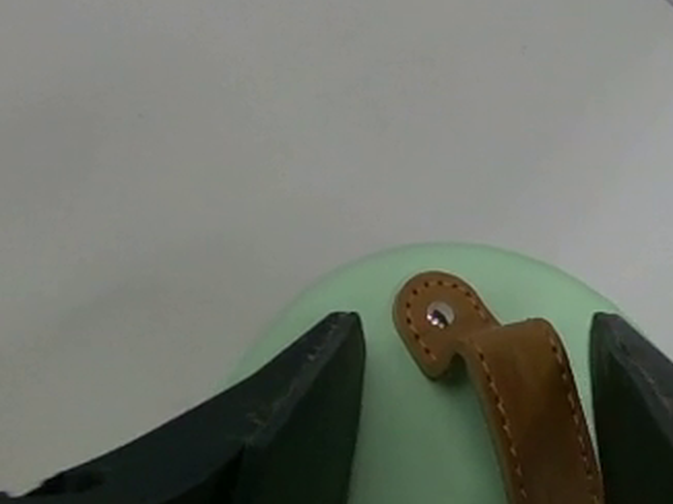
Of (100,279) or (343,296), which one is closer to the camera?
(343,296)

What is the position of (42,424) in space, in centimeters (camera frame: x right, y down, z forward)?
(-9.7, 5.7, 28.9)

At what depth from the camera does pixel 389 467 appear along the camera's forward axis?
14.2 cm

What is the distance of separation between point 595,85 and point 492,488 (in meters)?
0.367

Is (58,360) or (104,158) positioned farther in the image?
(104,158)

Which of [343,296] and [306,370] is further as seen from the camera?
[343,296]

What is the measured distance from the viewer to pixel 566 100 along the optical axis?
1.451 feet

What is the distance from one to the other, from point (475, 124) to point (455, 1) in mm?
91

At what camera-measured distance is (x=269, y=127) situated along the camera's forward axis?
376 mm

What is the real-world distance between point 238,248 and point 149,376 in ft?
0.210

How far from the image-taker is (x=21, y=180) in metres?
0.330

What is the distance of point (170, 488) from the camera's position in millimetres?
75

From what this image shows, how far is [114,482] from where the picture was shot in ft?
0.258

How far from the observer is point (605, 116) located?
1.461 ft

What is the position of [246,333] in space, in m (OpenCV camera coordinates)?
(-0.033, 0.031, 0.323)

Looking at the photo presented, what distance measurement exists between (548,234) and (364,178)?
0.096 metres

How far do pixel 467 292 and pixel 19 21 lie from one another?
28.3 centimetres

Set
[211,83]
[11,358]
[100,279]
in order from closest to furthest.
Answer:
[11,358], [100,279], [211,83]

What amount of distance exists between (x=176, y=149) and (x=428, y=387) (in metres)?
0.233

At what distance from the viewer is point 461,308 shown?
0.515 ft

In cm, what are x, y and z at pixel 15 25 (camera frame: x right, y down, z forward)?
(-13.5, -9.7, 36.6)

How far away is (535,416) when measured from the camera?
13.6 cm

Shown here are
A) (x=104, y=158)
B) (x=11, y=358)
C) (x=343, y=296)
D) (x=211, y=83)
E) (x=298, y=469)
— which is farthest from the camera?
(x=211, y=83)
